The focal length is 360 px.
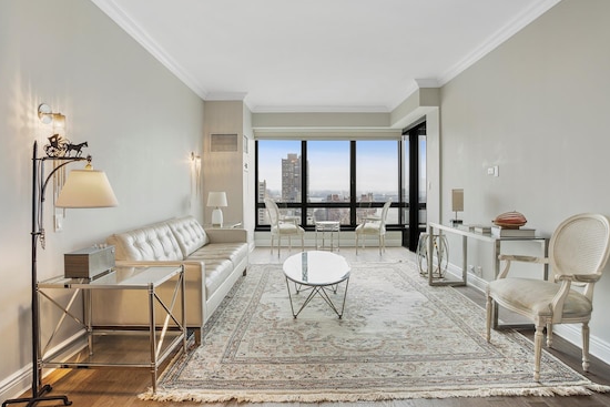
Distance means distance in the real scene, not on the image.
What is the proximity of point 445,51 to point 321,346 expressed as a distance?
11.4 feet

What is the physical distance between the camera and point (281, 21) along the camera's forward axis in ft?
10.8

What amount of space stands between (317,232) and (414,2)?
16.6 feet

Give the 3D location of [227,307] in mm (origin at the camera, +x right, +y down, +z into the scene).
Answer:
(-765, 1033, 3529)

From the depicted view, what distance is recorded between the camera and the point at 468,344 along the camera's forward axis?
2686 mm

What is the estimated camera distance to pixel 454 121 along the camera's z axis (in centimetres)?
471

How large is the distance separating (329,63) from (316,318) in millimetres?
3043

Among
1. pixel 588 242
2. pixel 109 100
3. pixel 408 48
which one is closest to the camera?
pixel 588 242

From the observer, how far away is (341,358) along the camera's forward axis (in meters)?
2.48

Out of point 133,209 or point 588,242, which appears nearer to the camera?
point 588,242

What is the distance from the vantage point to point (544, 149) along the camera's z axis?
119 inches

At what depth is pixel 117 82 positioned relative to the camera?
10.3ft

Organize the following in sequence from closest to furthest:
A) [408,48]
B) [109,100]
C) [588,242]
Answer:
[588,242] → [109,100] → [408,48]

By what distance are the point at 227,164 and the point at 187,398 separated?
170 inches

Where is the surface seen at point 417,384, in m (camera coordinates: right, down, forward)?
(0.68, 1.09, 2.16)

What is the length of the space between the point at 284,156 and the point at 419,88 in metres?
3.21

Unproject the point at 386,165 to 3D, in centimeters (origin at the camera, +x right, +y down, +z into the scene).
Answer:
(171, -79, 746)

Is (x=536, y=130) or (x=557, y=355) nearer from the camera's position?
(x=557, y=355)

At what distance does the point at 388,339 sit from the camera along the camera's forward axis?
278 cm

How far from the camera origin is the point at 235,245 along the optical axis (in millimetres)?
4491

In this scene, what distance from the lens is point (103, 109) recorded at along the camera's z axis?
2.90 m

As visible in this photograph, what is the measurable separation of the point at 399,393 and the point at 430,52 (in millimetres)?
3622

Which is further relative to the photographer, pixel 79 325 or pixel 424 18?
pixel 424 18
